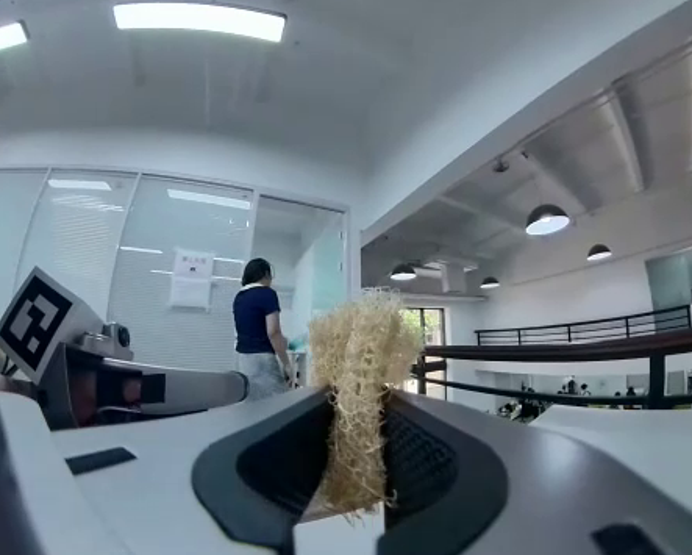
For my depth test, please say which of the point at (205,250) and the point at (200,386) is the farther object.
(A) the point at (200,386)
(B) the point at (205,250)
Answer: (B)
does the camera sit more than 100 cm from the point at (185,139)
(A) No
(B) Yes
Answer: (B)
What's the z-distance of the point at (580,232) from the camera?
(A) 620 cm
(B) 392 cm
(C) 1554 cm
(D) 982 cm
Answer: (B)
distance camera the point at (466,319)
(A) 5444 cm
(B) 662 cm
(C) 1336 cm
(D) 2697 cm
Answer: (B)
how much deeper in the frame is the point at (449,288) than the point at (336,96)
(A) 806 cm
(B) 257 cm
(C) 455 cm
Answer: (B)
